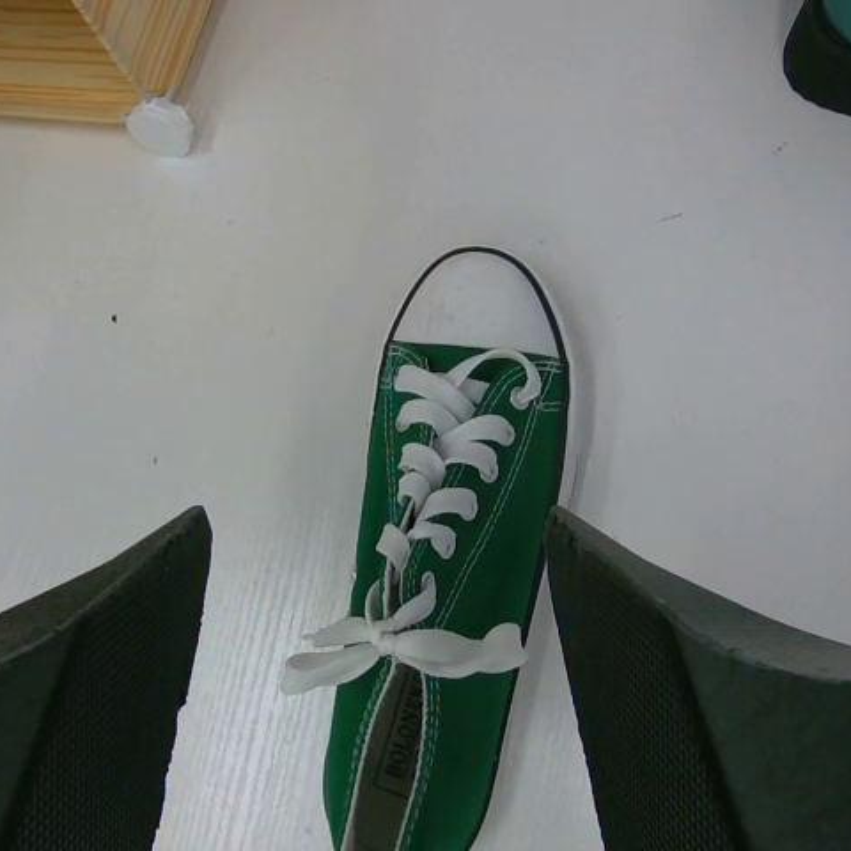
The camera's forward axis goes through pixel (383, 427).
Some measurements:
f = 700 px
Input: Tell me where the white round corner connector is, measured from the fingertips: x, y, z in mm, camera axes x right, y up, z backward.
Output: (-122, 189, -235)
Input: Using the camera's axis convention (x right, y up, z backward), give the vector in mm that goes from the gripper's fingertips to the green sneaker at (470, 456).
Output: (35, 10, -113)
